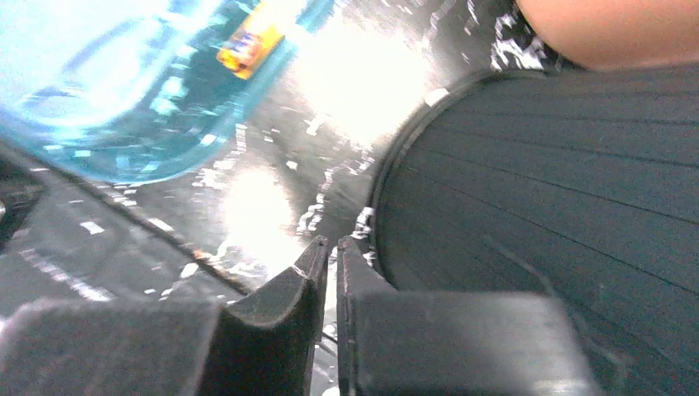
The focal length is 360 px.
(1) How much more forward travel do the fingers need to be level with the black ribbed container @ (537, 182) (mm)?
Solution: 6
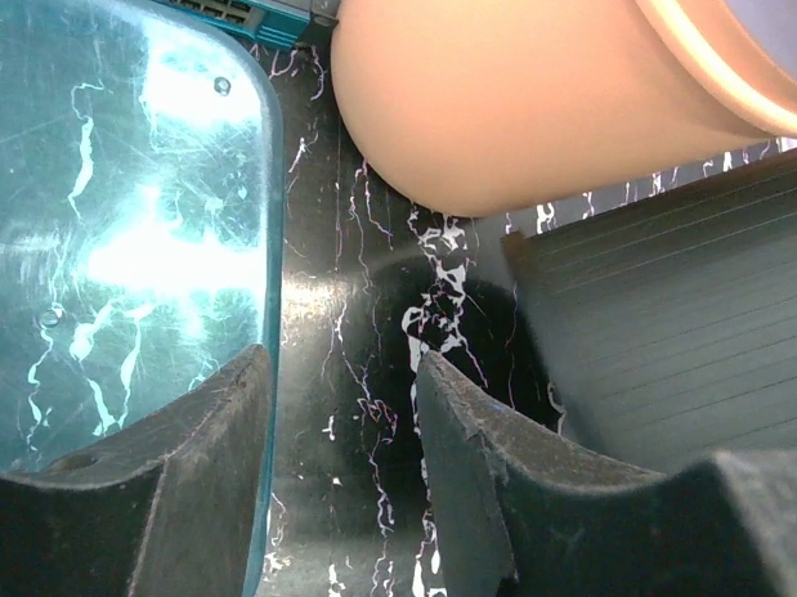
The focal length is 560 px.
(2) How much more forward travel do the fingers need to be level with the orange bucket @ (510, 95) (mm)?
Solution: 161
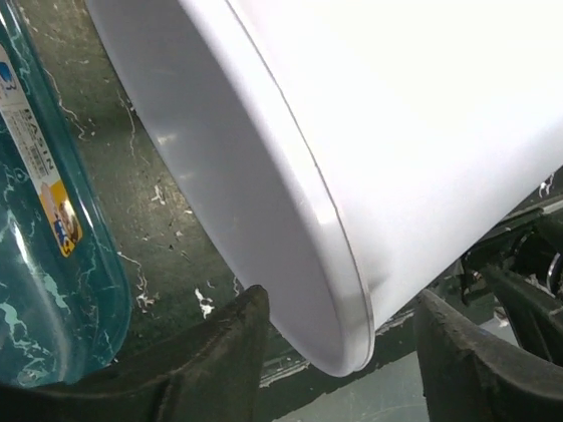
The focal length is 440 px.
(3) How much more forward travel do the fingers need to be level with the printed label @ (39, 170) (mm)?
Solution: 113
